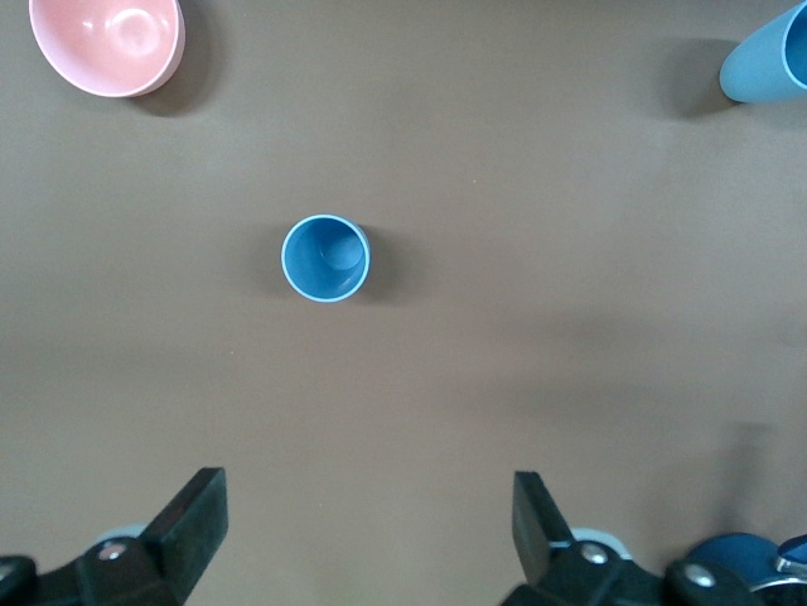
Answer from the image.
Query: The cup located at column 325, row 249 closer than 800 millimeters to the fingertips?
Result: Yes
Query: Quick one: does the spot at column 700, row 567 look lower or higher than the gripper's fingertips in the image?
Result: Lower
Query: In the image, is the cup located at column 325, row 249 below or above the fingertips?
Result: Above
